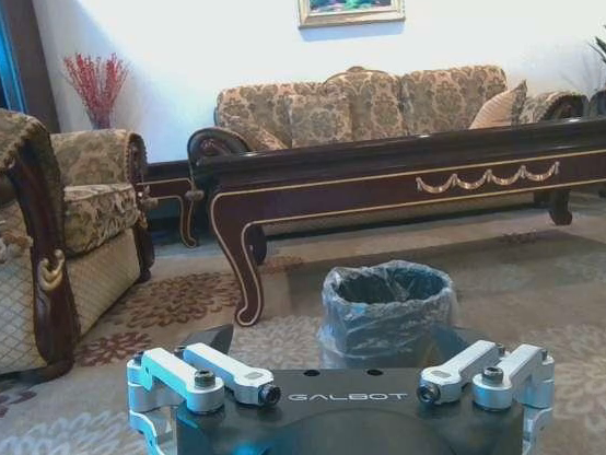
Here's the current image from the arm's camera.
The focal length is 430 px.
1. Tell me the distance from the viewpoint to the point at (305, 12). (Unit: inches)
about 123.3 in
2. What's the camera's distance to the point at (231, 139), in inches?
about 93.5 in
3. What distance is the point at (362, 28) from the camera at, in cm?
about 318.6 cm
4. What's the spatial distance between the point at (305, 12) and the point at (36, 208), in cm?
about 265.1 cm
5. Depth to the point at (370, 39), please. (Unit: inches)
about 126.1 in
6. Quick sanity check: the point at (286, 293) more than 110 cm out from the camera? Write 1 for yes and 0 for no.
1
